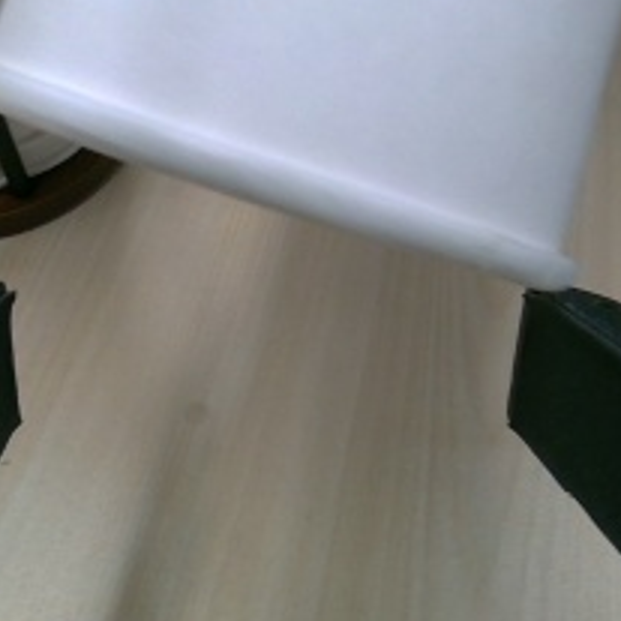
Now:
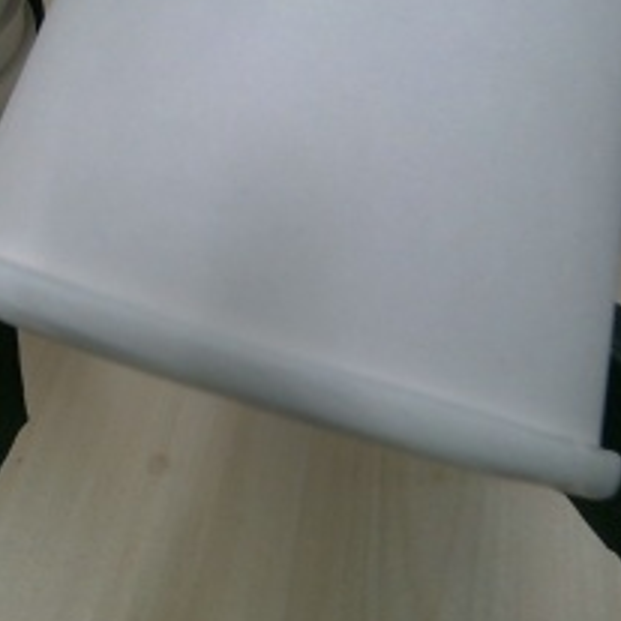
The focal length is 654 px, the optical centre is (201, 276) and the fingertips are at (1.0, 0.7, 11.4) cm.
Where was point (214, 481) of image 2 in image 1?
[253, 432]
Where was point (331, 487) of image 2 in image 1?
[377, 444]
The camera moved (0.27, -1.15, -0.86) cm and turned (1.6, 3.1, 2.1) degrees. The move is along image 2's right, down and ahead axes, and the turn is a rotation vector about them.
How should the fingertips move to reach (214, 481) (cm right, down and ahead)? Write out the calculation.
Same point in image 1: (253, 432)
Lens distortion: small
Corrected for the turn = (253, 432) rotated by (-1.6, -3.1, -2.1) degrees = (224, 450)
Shift in y = 450 - 481 = -31 px
Pixels from centre = 450 - 276 = 174 px
Depth = (focal length × move down - pixels from centre × move ahead) / shift = (654 × (-1.15) - 174 × (-0.86)) / (-31) = (-752.1 - (-149.64)) / (-31) = -602.46 / (-31) = 19.4 cm
Right of the camera = (x - centre x) × depth / focal length = (214 - 201) × 19.4 / 654 = 0.4 cm
Down from the camera = (y - centre y) × depth / focal length = (481 - 276) × 19.4 / 654 = 6.1 cm
Offset = (right, down, depth) - fingertips = (0.4, 6.1, 19.4) - (1.0, 0.7, 11.4) = (-0.6, 5.4, 8.0) cm
Would the fingertips close on that exact spot? no
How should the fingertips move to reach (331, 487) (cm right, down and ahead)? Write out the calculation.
Same point in image 1: (377, 444)
Lens distortion: small
Corrected for the turn = (377, 444) rotated by (-1.6, -3.1, -2.1) degrees = (347, 455)
Shift in y = 455 - 487 = -32 px
Pixels from centre = 455 - 276 = 179 px
Depth = (focal length × move down - pixels from centre × move ahead) / shift = (654 × (-1.15) - 179 × (-0.86)) / (-32) = (-752.1 - (-153.94)) / (-32) = -598.16 / (-32) = 18.7 cm
Right of the camera = (x - centre x) × depth / focal length = (331 - 201) × 18.7 / 654 = 3.7 cm
Down from the camera = (y - centre y) × depth / focal length = (487 - 276) × 18.7 / 654 = 6.0 cm
Offset = (right, down, depth) - fingertips = (3.7, 6.0, 18.7) - (1.0, 0.7, 11.4) = (2.7, 5.3, 7.3) cm
Would the fingertips close on that exact spot? no
